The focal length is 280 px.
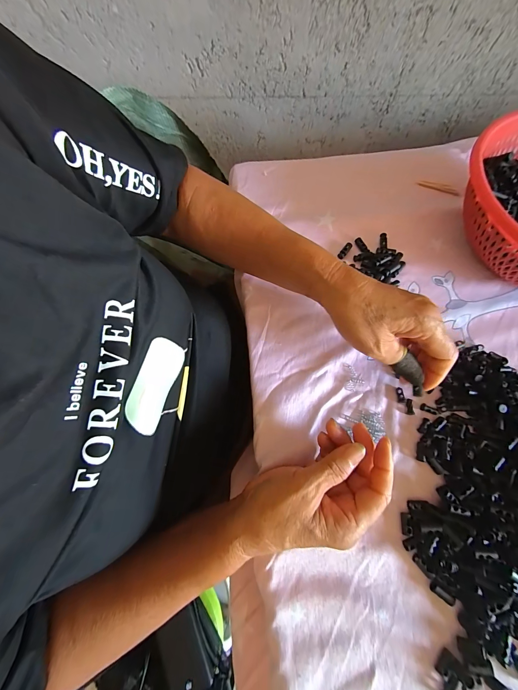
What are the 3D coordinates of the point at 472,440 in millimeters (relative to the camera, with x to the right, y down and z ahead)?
(215, 96, 282)

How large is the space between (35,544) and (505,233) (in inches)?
18.58

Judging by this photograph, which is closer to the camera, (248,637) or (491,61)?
(248,637)

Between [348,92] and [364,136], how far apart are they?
11.1cm

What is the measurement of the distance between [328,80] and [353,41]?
0.07 meters

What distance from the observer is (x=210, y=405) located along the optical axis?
0.31m

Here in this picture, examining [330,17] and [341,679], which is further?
[330,17]

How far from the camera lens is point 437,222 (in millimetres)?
395

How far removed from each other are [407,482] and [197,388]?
0.23 meters

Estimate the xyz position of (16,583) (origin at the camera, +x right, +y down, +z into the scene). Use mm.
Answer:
(-140, 137, 161)

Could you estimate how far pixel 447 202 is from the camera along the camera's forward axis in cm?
41.0

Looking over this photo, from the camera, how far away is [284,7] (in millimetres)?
463

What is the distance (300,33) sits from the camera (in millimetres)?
493

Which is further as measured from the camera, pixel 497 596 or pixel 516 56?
pixel 516 56

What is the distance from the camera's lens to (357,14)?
0.47m

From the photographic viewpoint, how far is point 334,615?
240 mm

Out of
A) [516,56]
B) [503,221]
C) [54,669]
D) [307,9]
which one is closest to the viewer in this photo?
[54,669]

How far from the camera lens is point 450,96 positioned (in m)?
0.60

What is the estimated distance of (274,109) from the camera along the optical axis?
600 millimetres

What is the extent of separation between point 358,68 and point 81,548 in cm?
82.6

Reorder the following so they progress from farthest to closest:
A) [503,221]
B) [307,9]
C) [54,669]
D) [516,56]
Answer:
[516,56], [307,9], [503,221], [54,669]

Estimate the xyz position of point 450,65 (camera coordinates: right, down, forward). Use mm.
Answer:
(372, -543, 545)

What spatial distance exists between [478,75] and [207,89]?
541 mm
